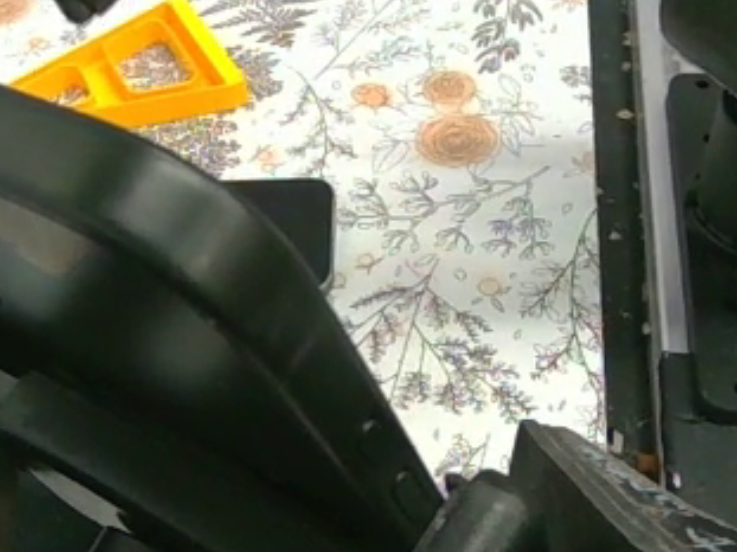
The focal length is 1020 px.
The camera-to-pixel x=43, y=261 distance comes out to 0.076 metres.
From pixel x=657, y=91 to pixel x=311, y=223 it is 0.185 metres.
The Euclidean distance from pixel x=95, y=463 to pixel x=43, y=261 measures 0.040 metres.
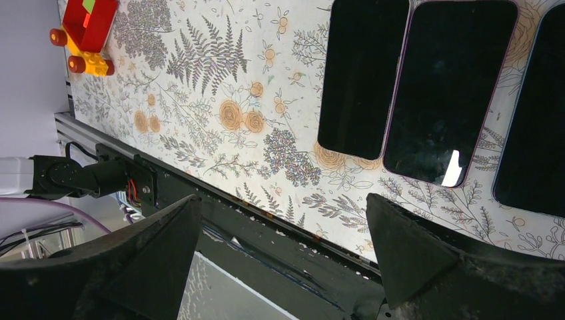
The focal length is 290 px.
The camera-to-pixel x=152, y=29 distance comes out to 0.422 metres.
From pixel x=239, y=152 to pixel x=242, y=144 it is 0.013 metres.
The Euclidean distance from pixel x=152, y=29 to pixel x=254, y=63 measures 0.196 metres.
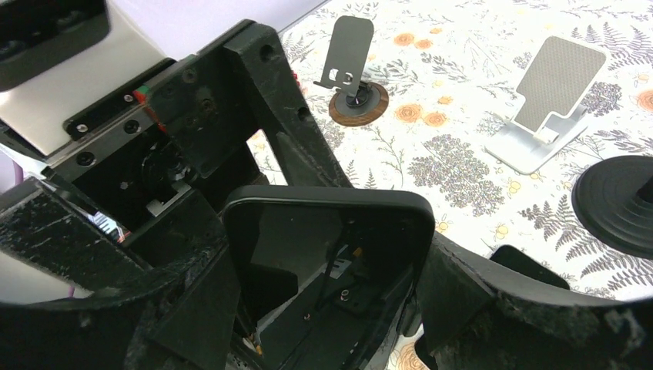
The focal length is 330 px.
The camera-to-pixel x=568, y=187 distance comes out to 0.361 metres.
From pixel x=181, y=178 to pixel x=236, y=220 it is 0.069 metres.
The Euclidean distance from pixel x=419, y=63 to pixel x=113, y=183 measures 0.505 metres.
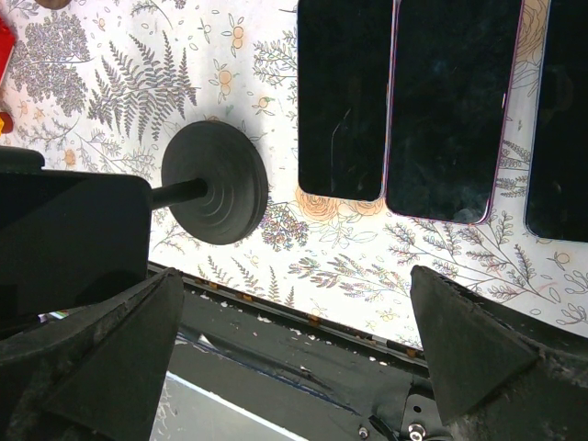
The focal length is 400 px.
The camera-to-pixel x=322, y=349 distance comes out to 0.357 metres.
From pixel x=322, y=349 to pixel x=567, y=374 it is 0.311 metres.
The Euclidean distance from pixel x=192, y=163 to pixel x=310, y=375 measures 0.224 metres.
